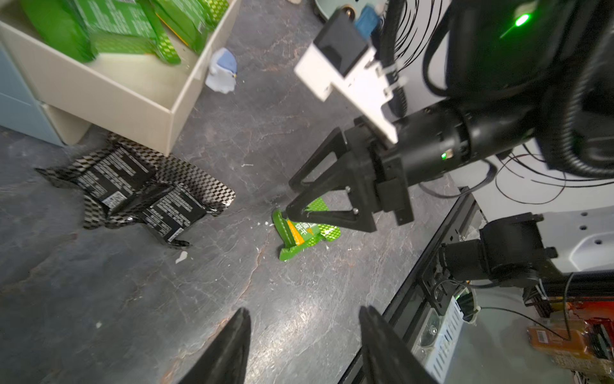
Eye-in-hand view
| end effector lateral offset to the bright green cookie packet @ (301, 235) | 0.004m left. |
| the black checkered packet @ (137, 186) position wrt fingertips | 0.139m left, 0.013m up, 0.100m forward. |
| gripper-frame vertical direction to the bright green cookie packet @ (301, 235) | Down. |
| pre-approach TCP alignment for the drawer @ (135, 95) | 0.092m left, 0.080m up. |
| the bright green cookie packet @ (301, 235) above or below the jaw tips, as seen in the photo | Above. |
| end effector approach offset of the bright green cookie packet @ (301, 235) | 0.137m. |
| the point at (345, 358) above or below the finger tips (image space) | Below. |
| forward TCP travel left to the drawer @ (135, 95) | 0.065m. |
